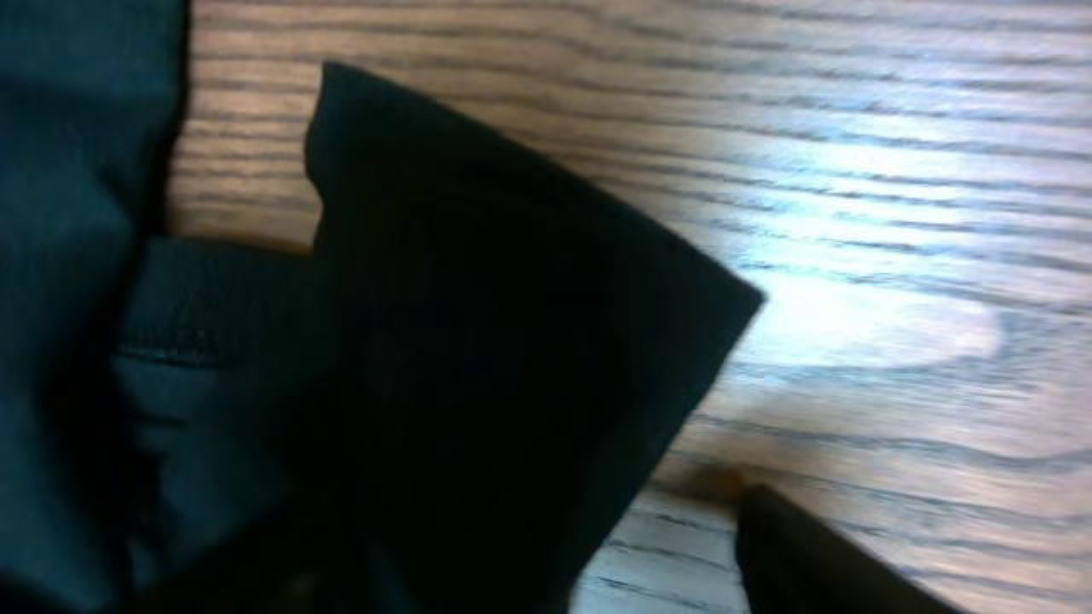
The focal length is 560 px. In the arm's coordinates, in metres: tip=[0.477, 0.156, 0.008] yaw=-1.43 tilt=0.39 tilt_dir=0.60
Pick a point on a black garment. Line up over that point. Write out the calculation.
Black garment: pixel (406, 398)
Going straight down, the gripper lands at: (544, 499)
Offset right in the image ≈ -0.025 m
Offset up in the image ≈ 0.018 m
Image right, in the arm's axes = (cos(yaw), sin(yaw)) = (cos(-1.43), sin(-1.43)) = (0.140, -0.990)
Image up, in the arm's axes = (-sin(yaw), cos(yaw)) = (0.990, 0.140)
Move = offset right × image right + offset up × image up = -0.025 × (0.140, -0.990) + 0.018 × (0.990, 0.140) = (0.014, 0.027) m
Target = tip + move = (0.477, 0.156) + (0.014, 0.027) = (0.491, 0.183) m
Distance to move = √(0.014² + 0.027²) = 0.030 m
Lined up before the move (within 0.02 m)? 0.030 ≥ 0.02, so no
